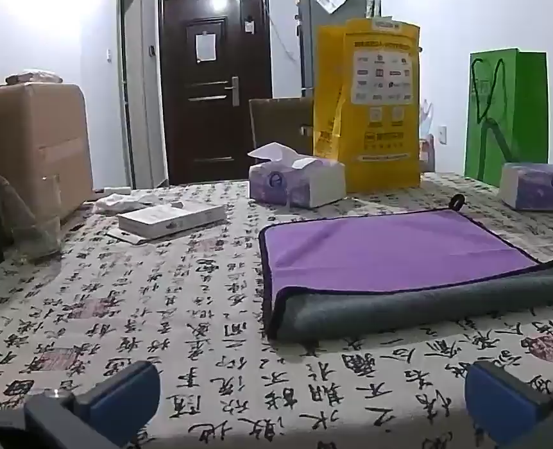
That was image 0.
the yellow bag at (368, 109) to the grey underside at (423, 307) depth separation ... 424 millimetres
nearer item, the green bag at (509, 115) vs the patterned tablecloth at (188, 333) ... The patterned tablecloth
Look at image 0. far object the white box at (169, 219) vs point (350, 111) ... Point (350, 111)
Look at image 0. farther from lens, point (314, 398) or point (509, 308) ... Point (509, 308)
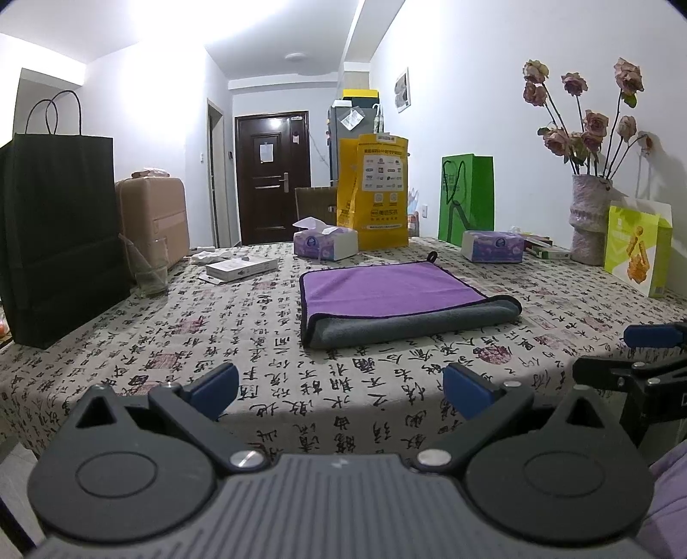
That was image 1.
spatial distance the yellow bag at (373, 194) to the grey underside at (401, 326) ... 499 millimetres
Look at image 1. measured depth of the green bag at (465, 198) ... 828 millimetres
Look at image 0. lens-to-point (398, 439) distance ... 247 millimetres
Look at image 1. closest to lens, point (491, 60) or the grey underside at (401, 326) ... The grey underside at (401, 326)
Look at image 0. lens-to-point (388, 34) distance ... 748 millimetres
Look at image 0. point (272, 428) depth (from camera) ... 251 millimetres
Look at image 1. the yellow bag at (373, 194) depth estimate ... 779 millimetres
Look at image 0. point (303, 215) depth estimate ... 695 millimetres
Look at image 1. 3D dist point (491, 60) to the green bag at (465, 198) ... 886 millimetres
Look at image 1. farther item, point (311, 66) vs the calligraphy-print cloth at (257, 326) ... Point (311, 66)
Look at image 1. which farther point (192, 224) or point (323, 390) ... Point (192, 224)
